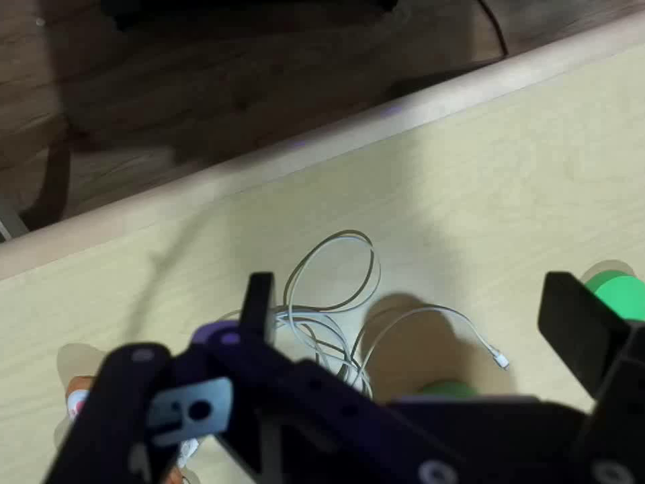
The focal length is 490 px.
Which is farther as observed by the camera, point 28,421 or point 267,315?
point 28,421

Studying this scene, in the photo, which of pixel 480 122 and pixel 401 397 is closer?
pixel 480 122

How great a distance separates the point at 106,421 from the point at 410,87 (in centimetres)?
119.0

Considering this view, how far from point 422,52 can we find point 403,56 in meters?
0.048

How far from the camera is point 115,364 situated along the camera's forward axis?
4.06 inches

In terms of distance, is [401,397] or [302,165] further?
[401,397]

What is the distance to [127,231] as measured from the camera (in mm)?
419

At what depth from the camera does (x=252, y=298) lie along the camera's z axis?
0.137 meters

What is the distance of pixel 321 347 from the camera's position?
47.2cm

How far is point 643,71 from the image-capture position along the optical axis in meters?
0.449

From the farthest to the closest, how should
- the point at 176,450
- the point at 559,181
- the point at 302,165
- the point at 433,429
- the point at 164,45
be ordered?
the point at 164,45
the point at 559,181
the point at 302,165
the point at 176,450
the point at 433,429

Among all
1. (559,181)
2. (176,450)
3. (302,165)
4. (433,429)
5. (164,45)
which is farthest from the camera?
(164,45)

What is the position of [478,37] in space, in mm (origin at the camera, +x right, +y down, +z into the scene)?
(371, -485, 1178)

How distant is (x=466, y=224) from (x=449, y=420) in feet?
1.281

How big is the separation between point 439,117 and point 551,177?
4.93 inches

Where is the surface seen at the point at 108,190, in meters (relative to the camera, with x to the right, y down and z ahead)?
(-0.501, -0.120, 1.150)

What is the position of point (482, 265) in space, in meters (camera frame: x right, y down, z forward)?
(0.154, 0.023, 0.476)

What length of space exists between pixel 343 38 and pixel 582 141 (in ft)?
2.611

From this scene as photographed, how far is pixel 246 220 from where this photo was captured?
43.1cm

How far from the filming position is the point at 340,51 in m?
1.139

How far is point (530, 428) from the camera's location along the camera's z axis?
0.090m

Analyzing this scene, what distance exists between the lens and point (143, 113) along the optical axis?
3.663ft

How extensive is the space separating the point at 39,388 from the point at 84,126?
82.0cm
